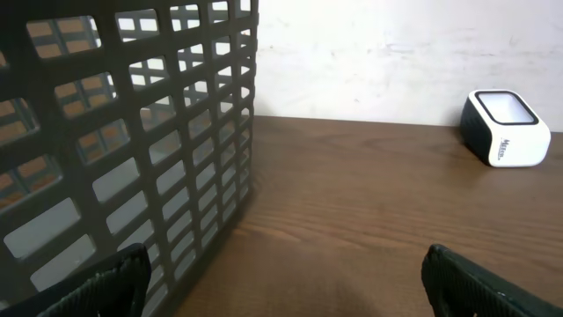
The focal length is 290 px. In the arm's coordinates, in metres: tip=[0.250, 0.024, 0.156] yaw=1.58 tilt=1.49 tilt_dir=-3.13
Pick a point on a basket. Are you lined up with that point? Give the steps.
Basket: at (127, 71)
Where the gripper would land if lowered vertically: below the picture
Gap right in the picture ≈ -0.074 m
Gap up in the picture ≈ 0.074 m
Picture right, in the arm's axes = (cos(yaw), sin(yaw)) = (cos(1.58), sin(1.58)) = (-0.009, 1.000)
Picture up, in the arm's axes = (-sin(yaw), cos(yaw)) = (-1.000, -0.009)
Move = gap right · picture right + gap up · picture up = -0.074 · (-0.009, 1.000) + 0.074 · (-1.000, -0.009) = (-0.073, -0.075) m
Target = tip + move = (0.250, 0.024) + (-0.073, -0.075) = (0.177, -0.051) m
Distance to move = √((-0.073)² + (-0.075)²) = 0.105 m
Lined up (within 0.02 m)? 0.105 ≥ 0.02, so no
